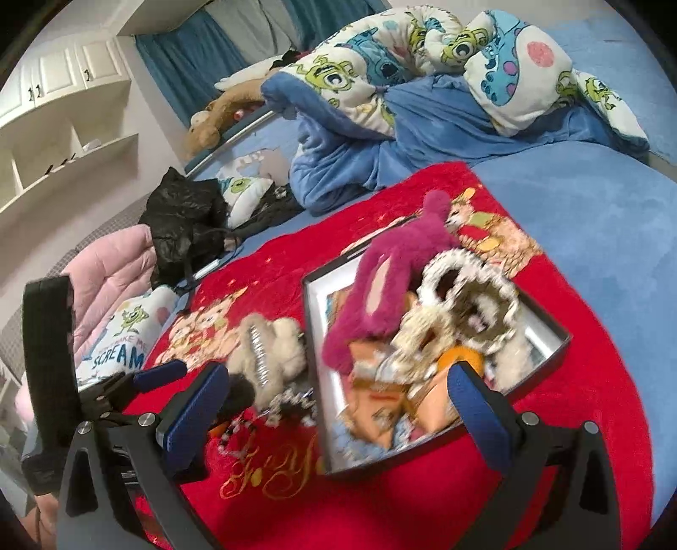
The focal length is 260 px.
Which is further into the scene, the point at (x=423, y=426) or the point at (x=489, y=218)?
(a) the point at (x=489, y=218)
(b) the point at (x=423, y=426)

(a)

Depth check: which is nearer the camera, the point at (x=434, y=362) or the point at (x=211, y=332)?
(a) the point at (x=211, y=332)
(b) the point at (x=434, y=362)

(b)

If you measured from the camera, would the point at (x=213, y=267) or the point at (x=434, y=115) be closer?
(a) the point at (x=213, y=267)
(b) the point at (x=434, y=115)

(b)

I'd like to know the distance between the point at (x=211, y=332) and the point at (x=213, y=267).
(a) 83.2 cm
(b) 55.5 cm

(b)

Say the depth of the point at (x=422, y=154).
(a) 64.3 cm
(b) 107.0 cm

(a)

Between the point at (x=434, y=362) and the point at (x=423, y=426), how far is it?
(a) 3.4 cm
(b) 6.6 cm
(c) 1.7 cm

(b)

